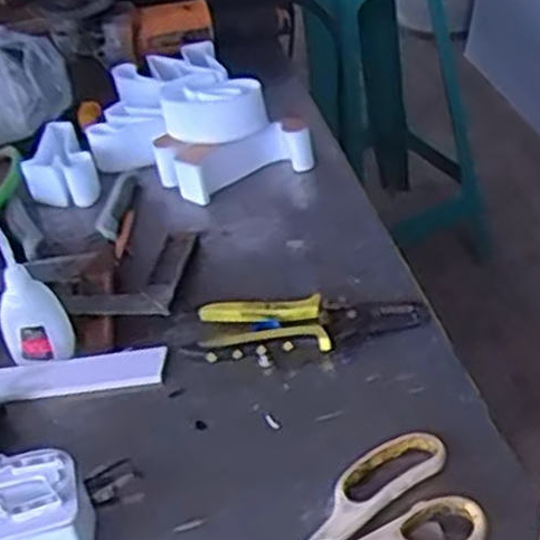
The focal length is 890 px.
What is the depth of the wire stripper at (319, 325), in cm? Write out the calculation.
Edges: (181, 338), (428, 321)
True span ~ 17.9 cm
Span in pixels = sqrt((428 - 181)**2 + (338 - 321)**2) = 248 px
Depth = focal length * true span / span in pixels = 890 * 17.9 / 248 = 64.2 cm
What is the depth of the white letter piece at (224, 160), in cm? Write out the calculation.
Edges: (158, 174), (314, 153)
True span ~ 14.3 cm
Span in pixels = sqrt((314 - 158)**2 + (174 - 153)**2) = 157 px
Depth = focal length * true span / span in pixels = 890 * 14.3 / 157 = 81.1 cm
